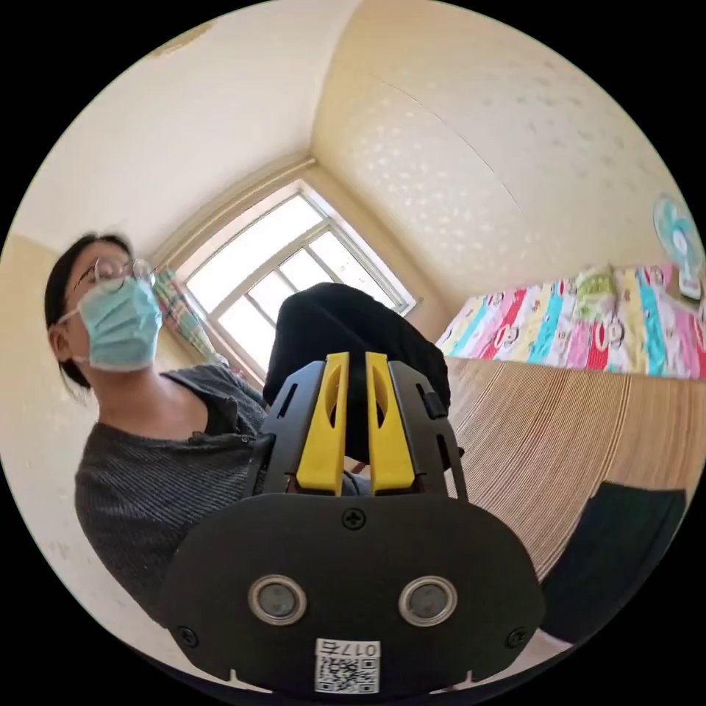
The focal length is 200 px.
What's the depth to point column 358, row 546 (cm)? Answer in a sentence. Point column 358, row 546 lies at roughly 3.8 cm from the camera.
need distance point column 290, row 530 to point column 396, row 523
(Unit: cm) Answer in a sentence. The real-world distance between point column 290, row 530 and point column 396, row 523 is approximately 2.7 cm.
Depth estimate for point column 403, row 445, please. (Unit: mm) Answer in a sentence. The range from the camera to point column 403, row 445 is 70 mm.
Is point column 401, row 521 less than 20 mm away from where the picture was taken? No
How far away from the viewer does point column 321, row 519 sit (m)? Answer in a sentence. The depth of point column 321, row 519 is 0.044 m.
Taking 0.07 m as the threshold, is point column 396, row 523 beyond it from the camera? No
